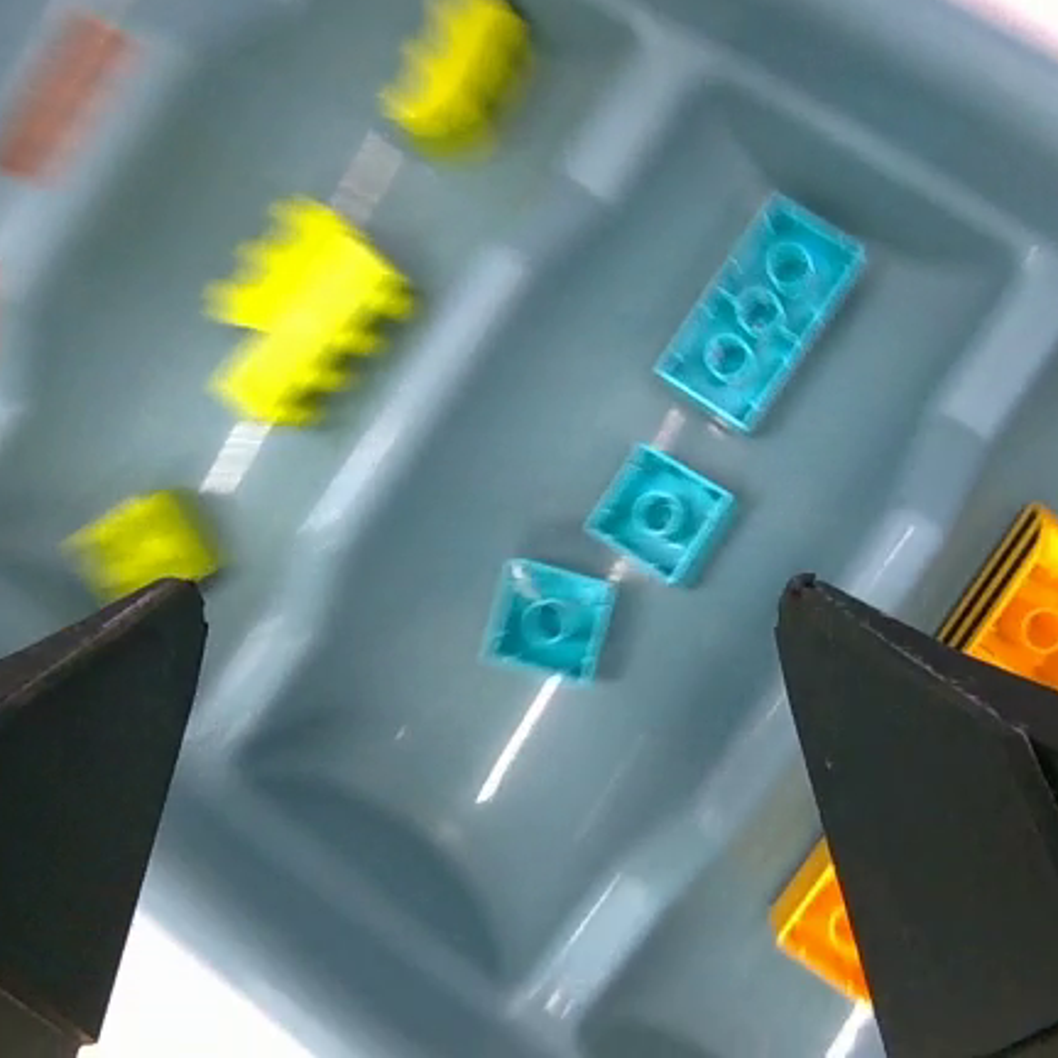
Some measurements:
[request] If the cyan lego at pixel column 664, row 513 were packed so it is in the same image column as the yellow-orange lego at pixel column 1049, row 598, would that mean pushing it right?
[reply] yes
[request] If the yellow-orange lego at pixel column 1049, row 598 were knocked directly away from the cyan lego at pixel column 664, row 513, would it slide toward the left or right edge of the picture?
[reply] right
